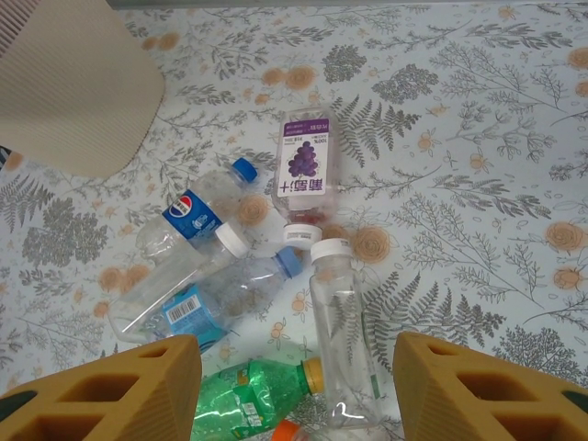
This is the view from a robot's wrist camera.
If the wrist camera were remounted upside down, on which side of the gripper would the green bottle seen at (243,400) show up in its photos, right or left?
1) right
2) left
1
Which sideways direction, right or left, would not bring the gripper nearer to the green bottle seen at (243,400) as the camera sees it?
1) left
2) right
2
